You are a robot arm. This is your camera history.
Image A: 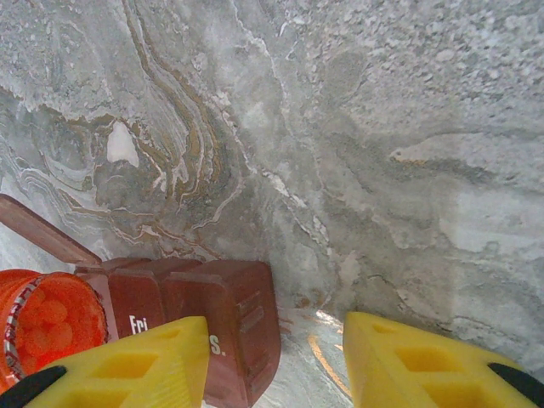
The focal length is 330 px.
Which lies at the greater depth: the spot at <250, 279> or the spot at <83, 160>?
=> spot at <83, 160>
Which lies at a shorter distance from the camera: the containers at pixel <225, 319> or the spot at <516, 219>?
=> spot at <516, 219>
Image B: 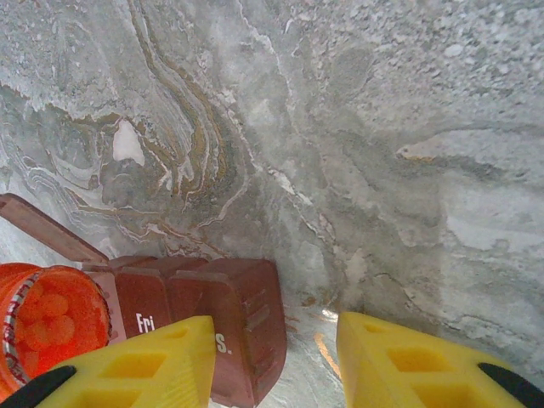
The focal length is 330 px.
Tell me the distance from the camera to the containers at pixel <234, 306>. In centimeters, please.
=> 9.0
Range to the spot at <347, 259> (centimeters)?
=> 9.3
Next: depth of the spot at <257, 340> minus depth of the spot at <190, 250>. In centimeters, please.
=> -3.3
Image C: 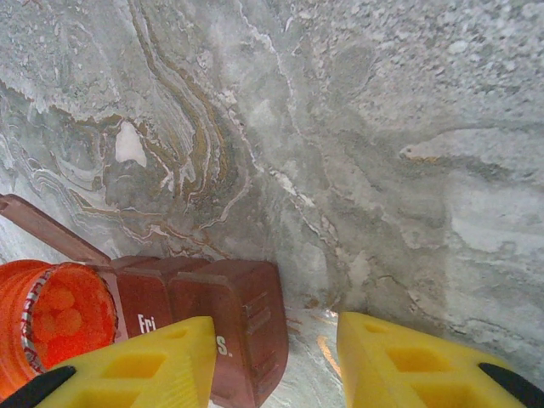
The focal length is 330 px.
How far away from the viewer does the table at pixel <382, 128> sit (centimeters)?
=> 8.1
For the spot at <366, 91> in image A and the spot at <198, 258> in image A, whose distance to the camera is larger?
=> spot at <198, 258> in image A
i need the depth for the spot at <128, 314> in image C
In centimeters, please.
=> 11.6
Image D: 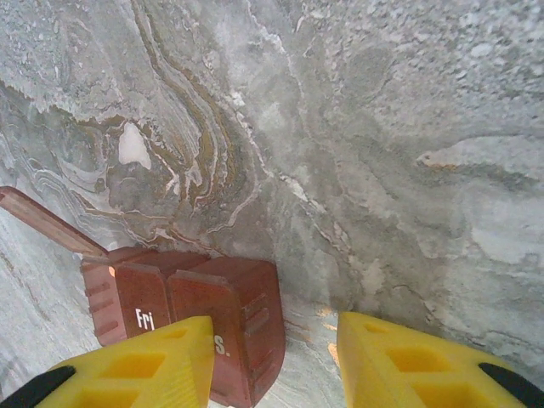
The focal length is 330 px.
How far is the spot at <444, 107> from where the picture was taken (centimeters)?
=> 7.1
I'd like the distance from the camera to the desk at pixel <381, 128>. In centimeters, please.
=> 8.0
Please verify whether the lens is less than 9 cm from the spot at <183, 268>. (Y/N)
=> N
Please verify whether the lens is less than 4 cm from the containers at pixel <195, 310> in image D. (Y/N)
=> N
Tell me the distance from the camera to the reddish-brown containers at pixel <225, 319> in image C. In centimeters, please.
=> 9.1
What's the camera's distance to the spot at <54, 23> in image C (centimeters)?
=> 15.4
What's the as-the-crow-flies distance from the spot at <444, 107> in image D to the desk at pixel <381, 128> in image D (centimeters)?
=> 1.4
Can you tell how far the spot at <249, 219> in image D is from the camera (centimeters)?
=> 10.8
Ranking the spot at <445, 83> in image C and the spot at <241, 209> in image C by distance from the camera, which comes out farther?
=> spot at <241, 209> in image C
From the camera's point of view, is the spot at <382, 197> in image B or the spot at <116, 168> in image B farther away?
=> spot at <116, 168> in image B
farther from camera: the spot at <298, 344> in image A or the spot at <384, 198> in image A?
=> spot at <298, 344> in image A
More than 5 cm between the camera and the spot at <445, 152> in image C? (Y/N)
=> Y
